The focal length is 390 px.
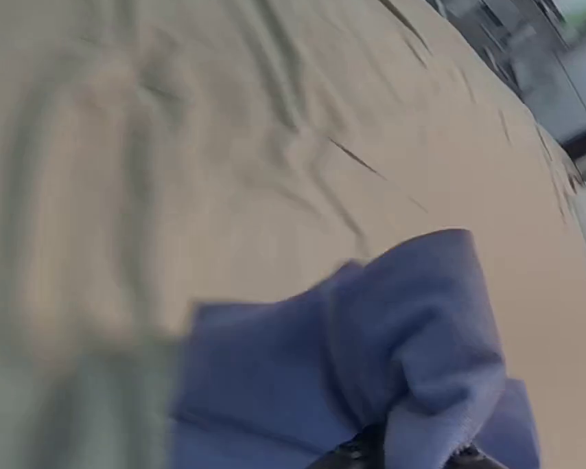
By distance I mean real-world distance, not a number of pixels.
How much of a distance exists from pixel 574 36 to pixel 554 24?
12.60 inches

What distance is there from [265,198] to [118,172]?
4.03 inches

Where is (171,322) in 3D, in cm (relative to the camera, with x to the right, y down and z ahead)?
(-6.6, 4.4, 20.2)

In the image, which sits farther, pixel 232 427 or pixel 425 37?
pixel 425 37

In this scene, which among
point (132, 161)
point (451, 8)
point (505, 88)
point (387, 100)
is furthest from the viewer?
point (451, 8)

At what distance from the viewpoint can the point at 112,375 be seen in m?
0.17

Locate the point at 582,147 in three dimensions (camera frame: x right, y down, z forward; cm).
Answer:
(222.9, -75.8, 244.2)

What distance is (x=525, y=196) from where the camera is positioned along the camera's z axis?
2.047 ft

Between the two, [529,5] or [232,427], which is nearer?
[232,427]

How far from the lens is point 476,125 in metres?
0.62

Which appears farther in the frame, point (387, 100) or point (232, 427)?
point (387, 100)

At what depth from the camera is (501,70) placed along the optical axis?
3305 mm

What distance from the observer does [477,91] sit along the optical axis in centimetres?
73.2

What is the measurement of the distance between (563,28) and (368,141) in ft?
12.82

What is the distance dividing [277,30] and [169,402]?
0.36 meters

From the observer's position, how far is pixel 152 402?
17.5 centimetres

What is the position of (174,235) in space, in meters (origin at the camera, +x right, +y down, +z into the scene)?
(-0.070, 0.000, 0.227)

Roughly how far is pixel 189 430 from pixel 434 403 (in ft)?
0.44

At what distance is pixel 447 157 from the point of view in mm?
484

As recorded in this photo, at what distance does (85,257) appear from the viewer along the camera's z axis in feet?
0.63

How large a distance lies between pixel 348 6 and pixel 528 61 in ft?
13.49

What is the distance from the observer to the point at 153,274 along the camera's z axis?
0.686 feet

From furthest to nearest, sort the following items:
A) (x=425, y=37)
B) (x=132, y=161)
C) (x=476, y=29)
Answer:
(x=476, y=29)
(x=425, y=37)
(x=132, y=161)
